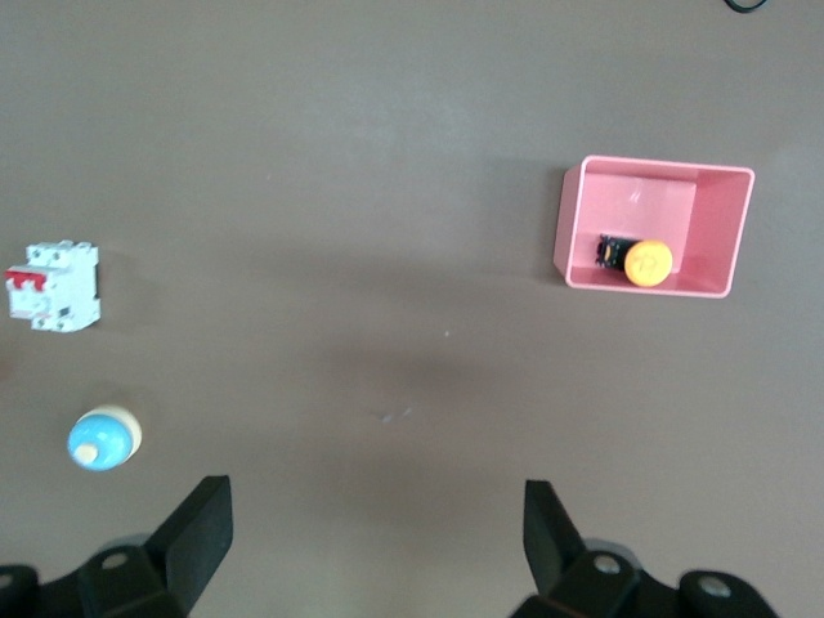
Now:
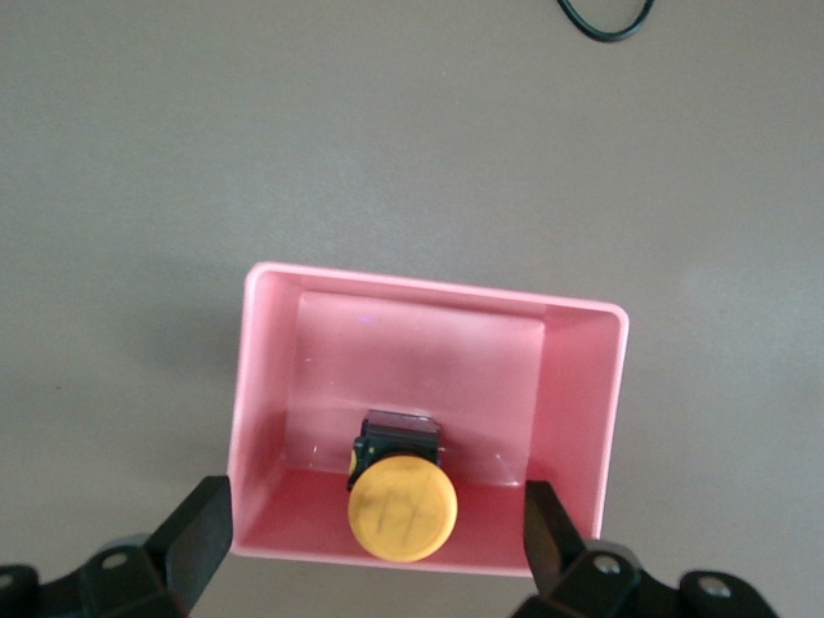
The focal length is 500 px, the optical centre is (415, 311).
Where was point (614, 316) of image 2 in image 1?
[747, 173]
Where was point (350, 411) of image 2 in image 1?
[591, 235]
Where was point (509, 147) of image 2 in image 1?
[682, 84]
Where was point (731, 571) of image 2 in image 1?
[789, 317]
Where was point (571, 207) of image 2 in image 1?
[715, 117]
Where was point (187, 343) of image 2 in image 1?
[509, 202]
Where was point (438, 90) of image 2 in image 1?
[645, 54]
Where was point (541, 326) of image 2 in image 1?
[694, 185]
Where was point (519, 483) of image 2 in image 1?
[678, 269]
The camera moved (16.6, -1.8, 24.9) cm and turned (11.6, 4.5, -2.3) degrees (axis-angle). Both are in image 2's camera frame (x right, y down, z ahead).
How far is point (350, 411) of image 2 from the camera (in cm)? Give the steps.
In image 1: (591, 235)
Lens distortion: small
Without the rotation = (591, 235) rotated by (-11.6, -4.5, 2.3) degrees = (547, 344)
Parallax in x = 547 − 350 = 197 px
Pixels from centre = 547 − 415 = 132 px
Depth = (focal length × move right − pixels from centre × move ahead) ÷ parallax = (500 × 16.6 − 132 × 24.9) ÷ 197 = (8300 − 3286.8) ÷ 197 = 5013.2 ÷ 197 = 25.4 cm
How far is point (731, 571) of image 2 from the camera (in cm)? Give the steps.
In image 1: (789, 317)
Lens distortion: small
Without the rotation = (789, 317) rotated by (-11.6, -4.5, 2.3) degrees = (737, 431)
Parallax in y = 431 − 571 = -140 px
Pixels from centre = 431 − 311 = 120 px
Depth = (focal length × move down − pixels from centre × move ahead) ÷ parallax = (500 × (-1.8) − 120 × 24.9) ÷ (-140) = (-900 − 2988) ÷ (-140) = -3888 ÷ (-140) = 27.8 cm
